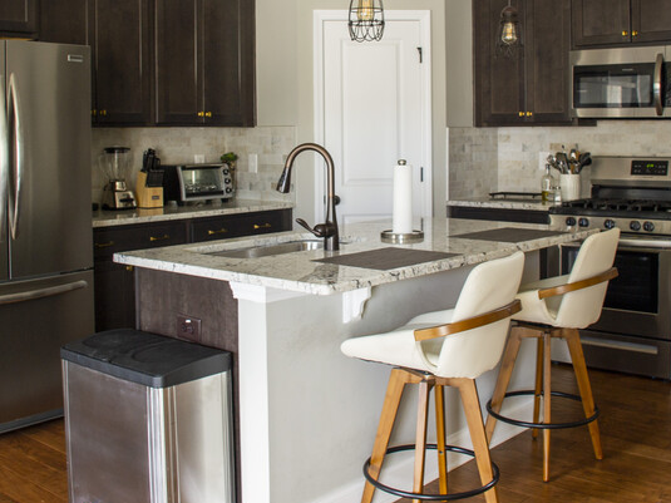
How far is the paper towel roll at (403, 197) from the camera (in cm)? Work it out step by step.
Endpoints: (403, 159), (403, 234)
Physical size ≈ 30.0 cm
Apparent size = 234 - 159 = 75 px
Focal length ≈ 850 px
Distance = focal length · physical size / apparent size = 850 · 30.0 / 75 = 340.0 cm
